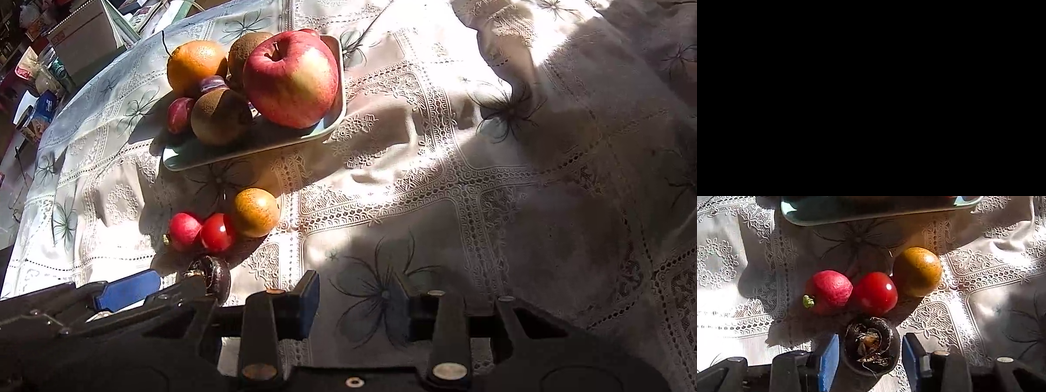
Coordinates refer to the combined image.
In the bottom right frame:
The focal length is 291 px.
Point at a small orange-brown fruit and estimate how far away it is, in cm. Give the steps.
Pixel: (916, 271)
Opposite edges: (914, 298), (921, 246)
Span in pixels = √((921 − 914)² + (298 − 246)²) = 52 px
Actual span ≈ 4.0 cm
Distance = focal length × actual span / span in pixels = 291 × 4.0 / 52 = 22.4 cm
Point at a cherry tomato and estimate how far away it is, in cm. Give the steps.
Pixel: (873, 293)
Opposite edges: (861, 278), (890, 309)
Span in pixels = √((890 − 861)² + (309 − 278)²) = 42 px
Actual span ≈ 3.2 cm
Distance = focal length × actual span / span in pixels = 291 × 3.2 / 42 = 22.2 cm
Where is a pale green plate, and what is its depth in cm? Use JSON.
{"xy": [881, 213], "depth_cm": 23.9}
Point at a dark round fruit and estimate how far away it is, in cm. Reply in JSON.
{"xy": [871, 346], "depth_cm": 19.0}
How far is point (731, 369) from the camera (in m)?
0.085
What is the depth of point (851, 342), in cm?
19.4
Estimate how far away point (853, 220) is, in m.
0.239
